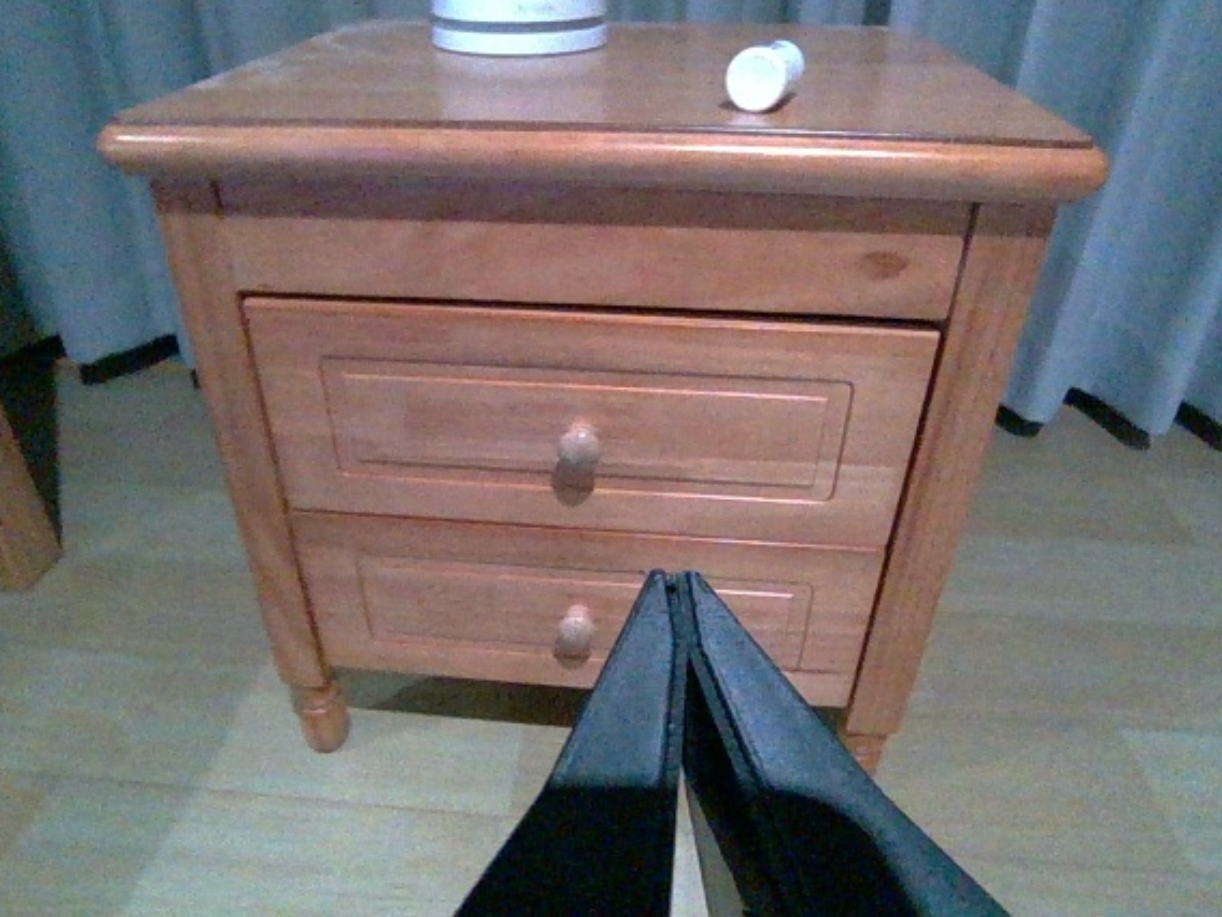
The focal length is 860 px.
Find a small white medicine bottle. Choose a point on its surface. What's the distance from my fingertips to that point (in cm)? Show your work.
Where the fingertips would meet: at (665, 603), depth ≈ 10.0 cm
Small white medicine bottle: at (762, 72), depth ≈ 42.6 cm
Forward = object depth - fingertip depth = 42.6 - 10.0 = 32.6 cm
Right of the fingertips ≈ 7.4 cm
Down from the fingertips ≈ -19.1 cm
Distance = √(forward² + right² + down²) = √(32.6² + 7.4² + (-19.1)²) = 38.5 cm
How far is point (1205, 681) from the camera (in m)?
0.761
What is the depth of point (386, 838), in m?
0.630
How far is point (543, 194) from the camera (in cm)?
42.8
